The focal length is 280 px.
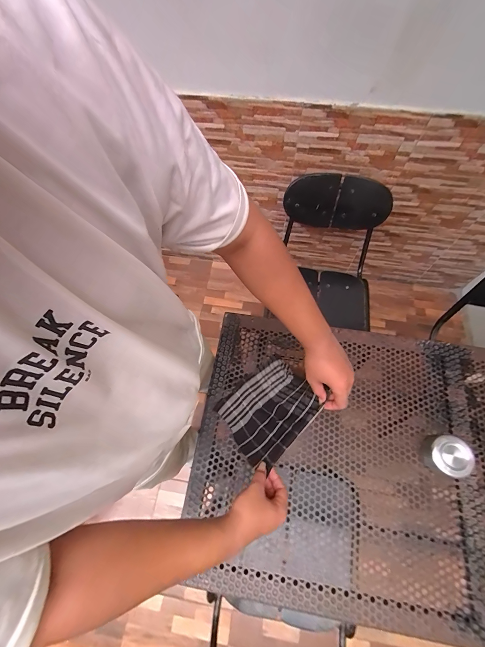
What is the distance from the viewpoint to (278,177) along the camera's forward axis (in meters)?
1.14

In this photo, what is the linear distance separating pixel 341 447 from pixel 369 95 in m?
1.08

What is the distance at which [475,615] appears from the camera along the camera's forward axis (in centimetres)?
51.5

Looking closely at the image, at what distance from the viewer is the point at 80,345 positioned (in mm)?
234

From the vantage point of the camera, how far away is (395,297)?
1527mm

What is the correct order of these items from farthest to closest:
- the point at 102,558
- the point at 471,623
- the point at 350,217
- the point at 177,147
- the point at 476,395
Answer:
the point at 350,217
the point at 476,395
the point at 471,623
the point at 102,558
the point at 177,147

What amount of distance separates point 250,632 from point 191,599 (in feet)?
0.84

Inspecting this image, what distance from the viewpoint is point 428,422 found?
0.65 meters

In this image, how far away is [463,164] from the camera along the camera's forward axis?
0.98 meters

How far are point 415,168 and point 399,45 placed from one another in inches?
15.03

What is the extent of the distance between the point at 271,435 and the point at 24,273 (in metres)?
0.53

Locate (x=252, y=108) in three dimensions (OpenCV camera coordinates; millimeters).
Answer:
(33, -712, 928)

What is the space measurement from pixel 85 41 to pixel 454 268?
67.75 inches

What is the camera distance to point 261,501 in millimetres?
436

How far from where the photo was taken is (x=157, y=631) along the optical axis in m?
1.03

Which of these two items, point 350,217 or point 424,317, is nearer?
point 350,217

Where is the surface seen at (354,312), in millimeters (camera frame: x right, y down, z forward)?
(452, -43, 1134)

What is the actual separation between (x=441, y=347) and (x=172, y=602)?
1.33 m

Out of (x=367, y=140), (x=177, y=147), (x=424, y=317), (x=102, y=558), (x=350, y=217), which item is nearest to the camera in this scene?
(x=177, y=147)

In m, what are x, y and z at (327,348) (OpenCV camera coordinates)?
(0.141, 0.041, 0.465)

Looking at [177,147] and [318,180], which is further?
[318,180]

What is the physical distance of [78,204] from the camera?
192 mm

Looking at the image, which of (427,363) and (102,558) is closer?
(102,558)
